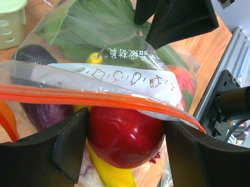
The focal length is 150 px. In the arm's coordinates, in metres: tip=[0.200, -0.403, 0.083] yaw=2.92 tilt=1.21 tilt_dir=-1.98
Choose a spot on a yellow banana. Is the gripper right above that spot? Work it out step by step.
Yellow banana: pixel (105, 171)
Spot straight below the gripper: (126, 113)
Gap right in the picture ≈ -0.012 m
Gap up in the picture ≈ -0.054 m
Picture right, in the arm's axes = (cos(yaw), sin(yaw)) = (cos(2.92), sin(2.92)) = (-0.976, 0.220)
Picture up, in the arm's axes = (-sin(yaw), cos(yaw)) = (-0.220, -0.976)
Move = gap right * picture right + gap up * picture up = -0.012 * (-0.976, 0.220) + (-0.054) * (-0.220, -0.976) = (0.024, 0.050) m
Goal = tip + move = (0.200, -0.403) + (0.024, 0.050) = (0.224, -0.353) m
Distance to move = sqrt(0.024^2 + 0.050^2) = 0.055 m
Lined up (within 0.02 m)? 0.055 >= 0.02, so no
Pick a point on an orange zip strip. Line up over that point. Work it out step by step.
Orange zip strip: pixel (78, 95)
Spot straight below the gripper: (126, 113)
Gap right in the picture ≈ -0.053 m
Gap up in the picture ≈ -0.001 m
Picture right, in the arm's axes = (cos(yaw), sin(yaw)) = (cos(2.92), sin(2.92)) = (-0.976, 0.220)
Picture up, in the arm's axes = (-sin(yaw), cos(yaw)) = (-0.220, -0.976)
Move = gap right * picture right + gap up * picture up = -0.053 * (-0.976, 0.220) + (-0.001) * (-0.220, -0.976) = (0.052, -0.011) m
Goal = tip + move = (0.200, -0.403) + (0.052, -0.011) = (0.252, -0.414) m
Distance to move = sqrt(0.052^2 + (-0.011)^2) = 0.053 m
Lined up before the move (within 0.02 m)? 0.053 >= 0.02, so no
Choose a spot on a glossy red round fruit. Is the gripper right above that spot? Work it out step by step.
Glossy red round fruit: pixel (125, 134)
Spot straight below the gripper: (126, 113)
Gap right in the picture ≈ -0.017 m
Gap up in the picture ≈ -0.021 m
Picture right, in the arm's axes = (cos(yaw), sin(yaw)) = (cos(2.92), sin(2.92)) = (-0.976, 0.220)
Picture up, in the arm's axes = (-sin(yaw), cos(yaw)) = (-0.220, -0.976)
Move = gap right * picture right + gap up * picture up = -0.017 * (-0.976, 0.220) + (-0.021) * (-0.220, -0.976) = (0.021, 0.017) m
Goal = tip + move = (0.200, -0.403) + (0.021, 0.017) = (0.221, -0.386) m
Distance to move = sqrt(0.021^2 + 0.017^2) = 0.027 m
Lined up (within 0.02 m)? 0.027 >= 0.02, so no
